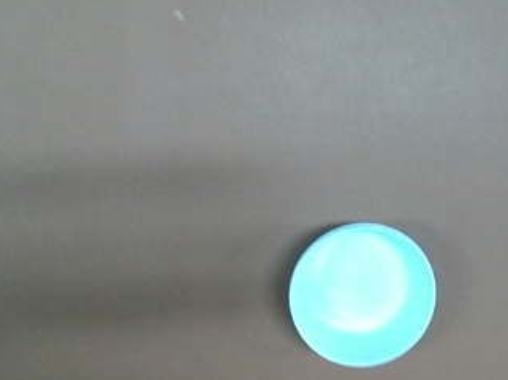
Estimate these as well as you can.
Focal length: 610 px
1. Before I do anything, I need to know how wide the blue bowl is.
(A) 12 centimetres
(B) 3 centimetres
(C) 6 centimetres
A
